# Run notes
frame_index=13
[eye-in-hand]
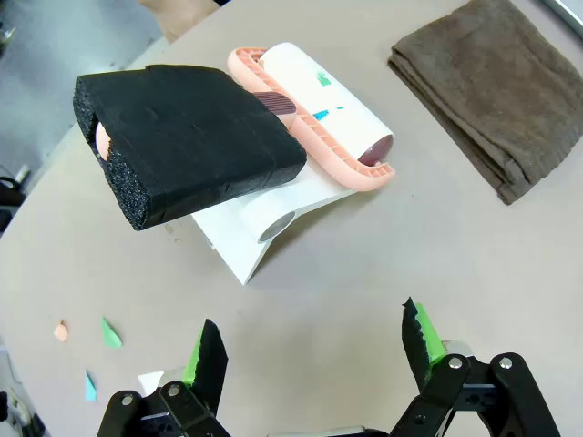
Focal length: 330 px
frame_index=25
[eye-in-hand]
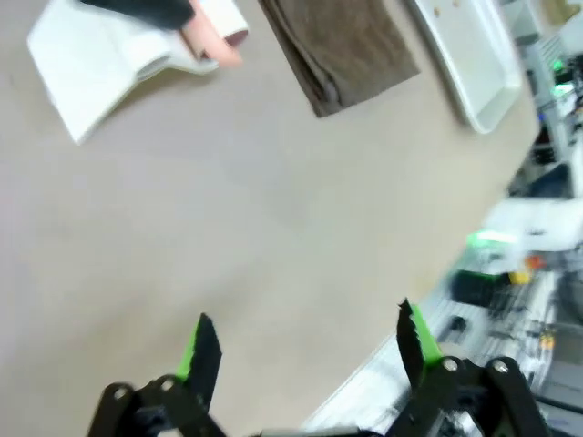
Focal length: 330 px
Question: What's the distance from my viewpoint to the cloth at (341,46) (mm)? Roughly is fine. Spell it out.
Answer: three hundred one millimetres

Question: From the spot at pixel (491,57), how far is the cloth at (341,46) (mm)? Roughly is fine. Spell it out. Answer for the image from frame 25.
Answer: four hundred thirty-five millimetres

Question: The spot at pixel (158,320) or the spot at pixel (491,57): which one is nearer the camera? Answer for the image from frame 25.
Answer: the spot at pixel (158,320)

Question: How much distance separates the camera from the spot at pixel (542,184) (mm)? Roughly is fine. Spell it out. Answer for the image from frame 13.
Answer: two hundred twenty-one millimetres

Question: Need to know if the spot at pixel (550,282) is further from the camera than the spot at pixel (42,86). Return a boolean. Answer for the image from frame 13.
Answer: false

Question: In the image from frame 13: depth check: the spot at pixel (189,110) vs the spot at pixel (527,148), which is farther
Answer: the spot at pixel (527,148)

